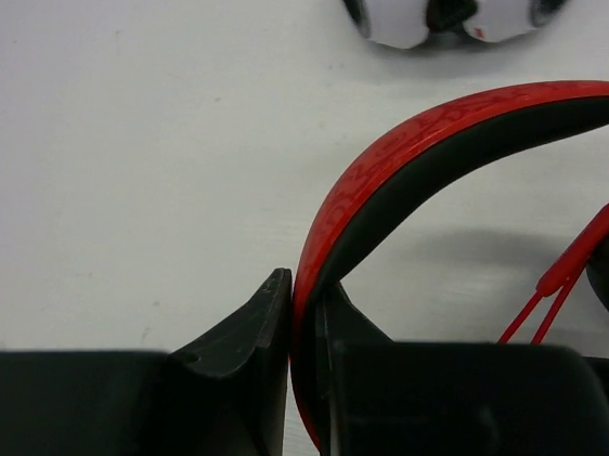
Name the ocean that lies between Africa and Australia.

The Indian Ocean lies between Africa and Australia.

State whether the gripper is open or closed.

The gripper looks nearly closed, with its fingers on either side of the curved band.

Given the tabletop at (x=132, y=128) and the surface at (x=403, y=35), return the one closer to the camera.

That's the surface at (x=403, y=35).

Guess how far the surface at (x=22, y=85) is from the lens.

14.9 inches.

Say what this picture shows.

A black gripper is at a curved red and black band, which looks like the headband of a pair of headphones, above a pale surface.

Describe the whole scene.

A black gripper reaches in from the bottom of the view, with its fingertips around a glossy curved band that is red on one side and black on the other. Thin red strands that look like a cable are at the right, and part of a white and black object is visible at the top. Everything is over a plain, pale surface with a few small marks.

